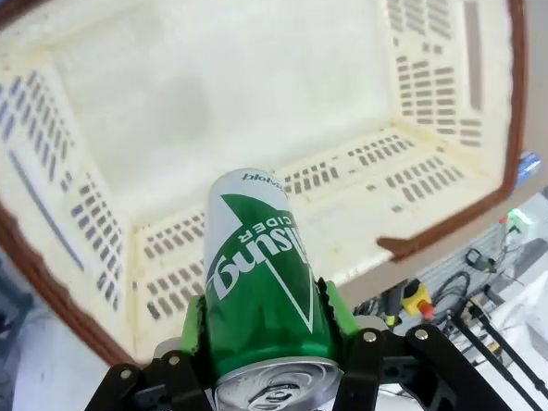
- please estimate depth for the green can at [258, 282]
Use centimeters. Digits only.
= 12.6
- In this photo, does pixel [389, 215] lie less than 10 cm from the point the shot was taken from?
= nope
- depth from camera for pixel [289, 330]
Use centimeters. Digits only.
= 10.9
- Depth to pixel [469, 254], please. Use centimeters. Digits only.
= 91.2
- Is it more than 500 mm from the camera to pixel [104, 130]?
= nope
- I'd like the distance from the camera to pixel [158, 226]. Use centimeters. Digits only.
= 37.7
